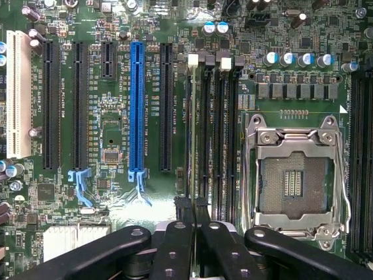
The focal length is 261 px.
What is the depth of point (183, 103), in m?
0.191
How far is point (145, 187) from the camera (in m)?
0.191
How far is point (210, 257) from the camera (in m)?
0.092
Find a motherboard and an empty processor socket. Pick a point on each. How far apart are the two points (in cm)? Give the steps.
Motherboard: pixel (109, 134), depth ≈ 18.9 cm
Empty processor socket: pixel (294, 174), depth ≈ 19.2 cm
Gap in the image plane ≈ 14.0 cm
Depth gap = 19.2 - 18.9 = 0.3 cm
Straight-line distance = sqrt(gap in the image plane^2 + depth gap^2) = sqrt(14.0^2 + 0.3^2) = 14.0 cm
